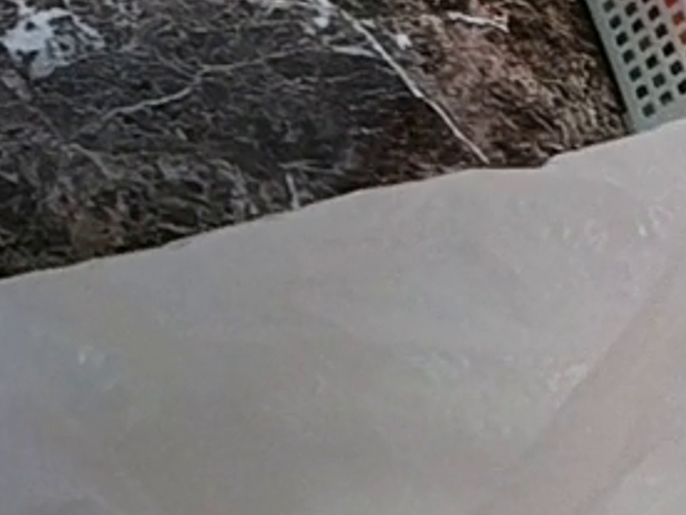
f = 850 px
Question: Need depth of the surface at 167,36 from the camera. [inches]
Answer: 10.9 inches

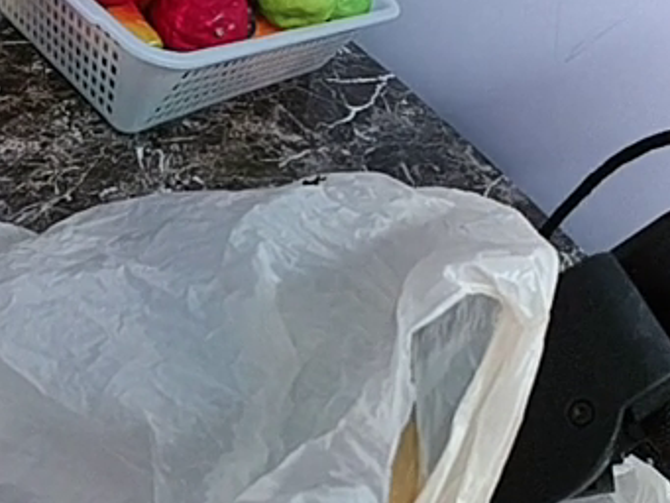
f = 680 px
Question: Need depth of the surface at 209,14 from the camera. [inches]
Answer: 17.4 inches

